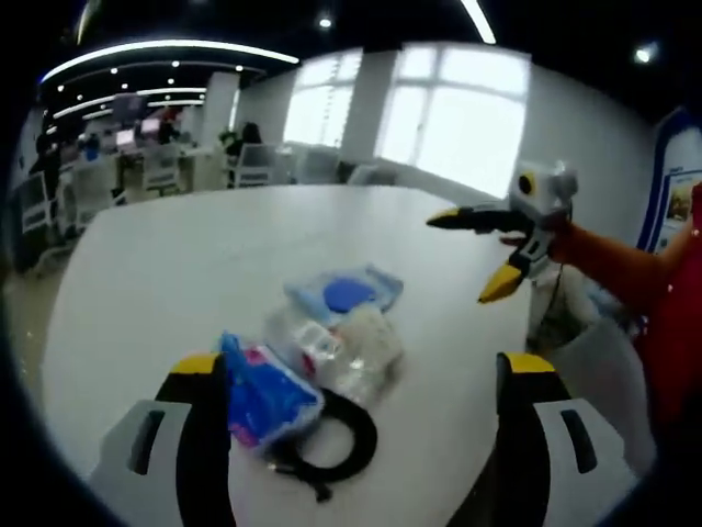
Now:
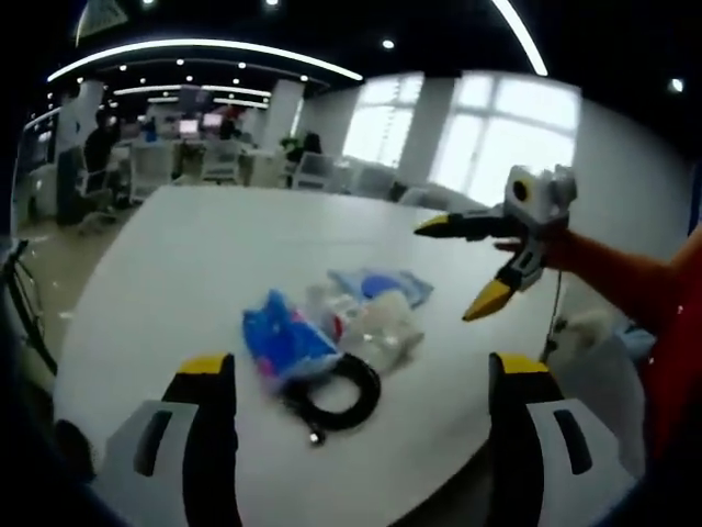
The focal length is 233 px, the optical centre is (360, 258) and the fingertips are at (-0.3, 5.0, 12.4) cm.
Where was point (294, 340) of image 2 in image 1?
[265, 401]
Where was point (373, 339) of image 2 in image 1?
[352, 368]
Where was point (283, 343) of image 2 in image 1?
[254, 404]
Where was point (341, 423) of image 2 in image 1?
[343, 472]
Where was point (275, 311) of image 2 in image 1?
[233, 361]
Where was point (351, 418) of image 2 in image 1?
[352, 466]
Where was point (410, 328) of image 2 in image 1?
[390, 350]
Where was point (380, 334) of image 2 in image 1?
[358, 360]
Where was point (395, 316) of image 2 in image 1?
[371, 336]
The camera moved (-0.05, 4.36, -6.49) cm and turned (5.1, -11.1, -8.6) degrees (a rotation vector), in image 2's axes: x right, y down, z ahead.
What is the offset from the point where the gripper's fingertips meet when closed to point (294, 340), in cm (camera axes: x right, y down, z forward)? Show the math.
Match in image 1: (265, 401)
Lens distortion: too large to triangulate
Depth by eye ≈ 23.8 cm
Right of the camera ≈ -7.2 cm
Down from the camera ≈ 9.1 cm
From the fingertips = (right, down, depth) - fingertips = (-7.2, 9.1, 23.8) - (-0.3, 5.0, 12.4) = (-6.9, 4.1, 11.4) cm
Would the fingertips close on that exact spot? no
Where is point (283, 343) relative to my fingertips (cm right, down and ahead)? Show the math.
Match in image 1: (254, 404)
Lens distortion: too large to triangulate
Depth by eye ≈ 24.7 cm
Right of the camera ≈ -8.9 cm
Down from the camera ≈ 9.8 cm
From the fingertips = (right, down, depth) - fingertips = (-8.9, 9.8, 24.7) - (-0.3, 5.0, 12.4) = (-8.6, 4.8, 12.3) cm
Would the fingertips close on that exact spot? no
